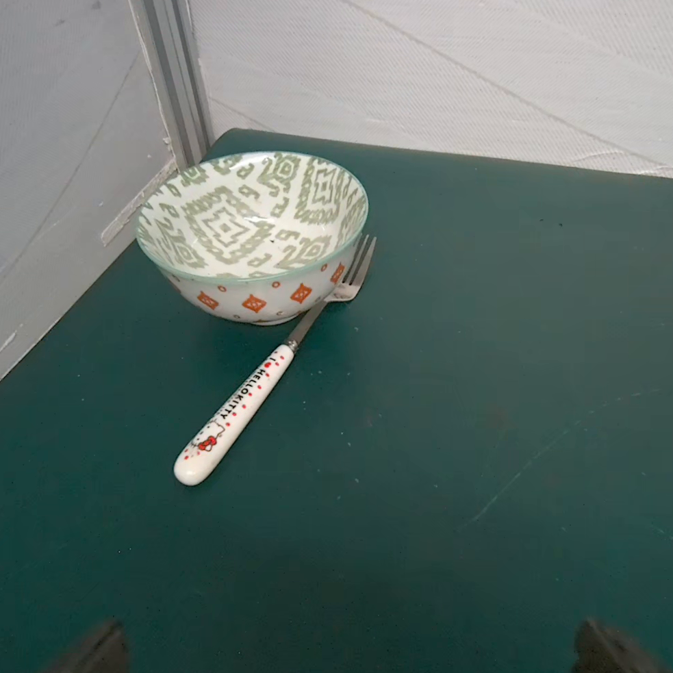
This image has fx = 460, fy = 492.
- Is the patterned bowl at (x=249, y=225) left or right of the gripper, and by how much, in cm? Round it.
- Approximately 7 cm left.
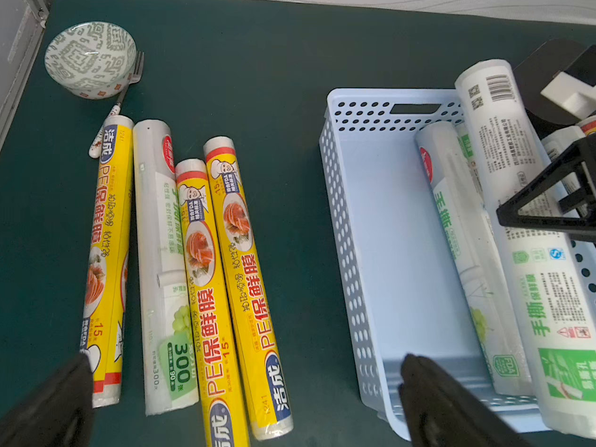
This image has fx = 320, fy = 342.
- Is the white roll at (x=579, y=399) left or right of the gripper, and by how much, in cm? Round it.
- Approximately 22 cm right.
